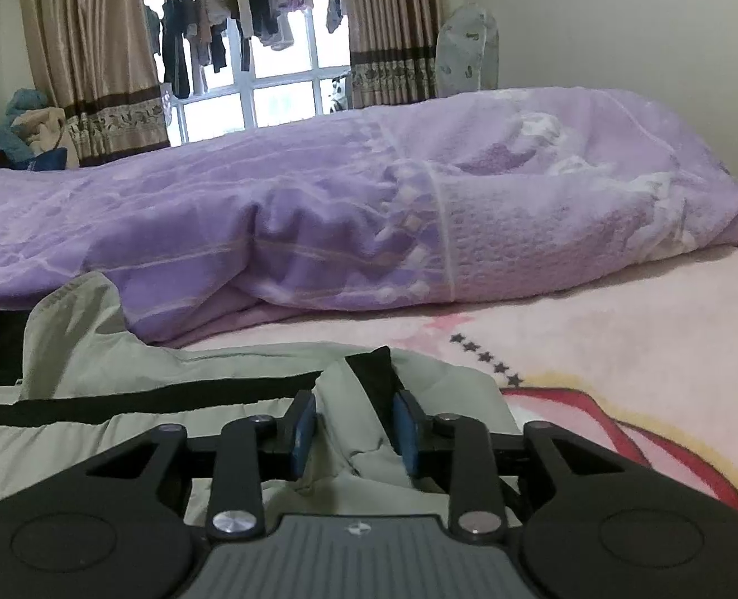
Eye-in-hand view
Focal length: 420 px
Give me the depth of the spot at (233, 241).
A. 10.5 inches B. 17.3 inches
A.
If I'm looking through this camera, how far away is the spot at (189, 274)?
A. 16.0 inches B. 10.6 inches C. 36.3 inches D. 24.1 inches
B.
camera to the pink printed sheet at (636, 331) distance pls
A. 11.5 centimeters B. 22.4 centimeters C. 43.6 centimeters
B.
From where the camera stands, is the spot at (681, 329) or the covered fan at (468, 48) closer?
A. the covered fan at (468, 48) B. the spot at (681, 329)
B.
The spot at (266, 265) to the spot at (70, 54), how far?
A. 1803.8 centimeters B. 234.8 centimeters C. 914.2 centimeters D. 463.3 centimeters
B.
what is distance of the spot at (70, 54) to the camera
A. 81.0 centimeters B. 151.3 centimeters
B.
